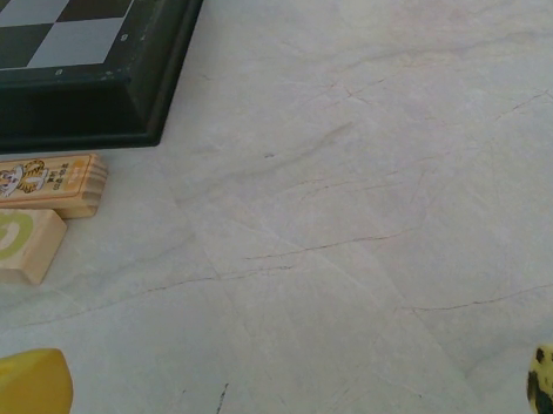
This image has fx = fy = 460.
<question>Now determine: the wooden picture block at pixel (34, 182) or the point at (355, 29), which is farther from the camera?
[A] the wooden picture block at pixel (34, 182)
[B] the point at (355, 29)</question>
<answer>[B]</answer>
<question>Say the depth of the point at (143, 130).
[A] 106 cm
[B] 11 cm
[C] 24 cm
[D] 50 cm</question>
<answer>[C]</answer>
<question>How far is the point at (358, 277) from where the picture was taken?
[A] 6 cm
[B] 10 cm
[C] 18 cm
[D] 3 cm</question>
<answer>[C]</answer>
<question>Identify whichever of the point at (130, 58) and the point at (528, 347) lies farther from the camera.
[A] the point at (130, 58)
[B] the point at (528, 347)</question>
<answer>[A]</answer>
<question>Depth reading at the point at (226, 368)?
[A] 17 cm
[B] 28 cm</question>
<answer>[A]</answer>
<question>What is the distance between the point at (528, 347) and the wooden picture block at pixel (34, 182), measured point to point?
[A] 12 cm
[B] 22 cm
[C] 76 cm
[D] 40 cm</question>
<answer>[B]</answer>
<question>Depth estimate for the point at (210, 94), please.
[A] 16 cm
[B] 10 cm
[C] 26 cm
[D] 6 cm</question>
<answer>[C]</answer>
